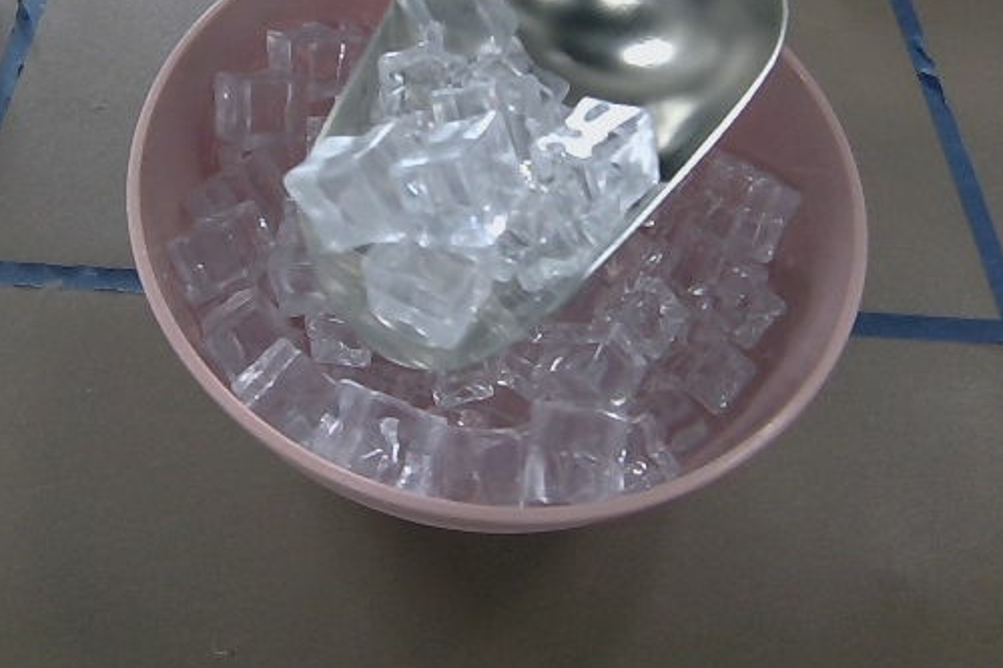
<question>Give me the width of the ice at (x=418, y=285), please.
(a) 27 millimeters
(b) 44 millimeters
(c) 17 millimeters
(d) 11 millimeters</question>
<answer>a</answer>
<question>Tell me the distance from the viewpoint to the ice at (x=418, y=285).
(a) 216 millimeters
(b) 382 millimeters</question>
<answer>a</answer>
